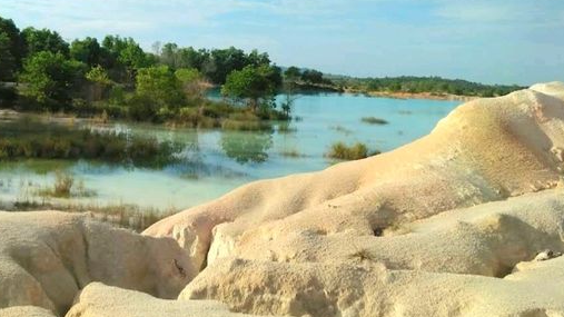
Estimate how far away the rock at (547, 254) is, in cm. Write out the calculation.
Edge pixels: (532, 259), (562, 253)
Physical size ≈ 31.9 cm
Size in the image = sqrt((562 - 532)^2 + (259 - 253)^2) = 31 px
Focal length ≈ 690 px
Depth = focal length * physical size / size in the image = 690 * 31.9 / 31 = 710.0 cm
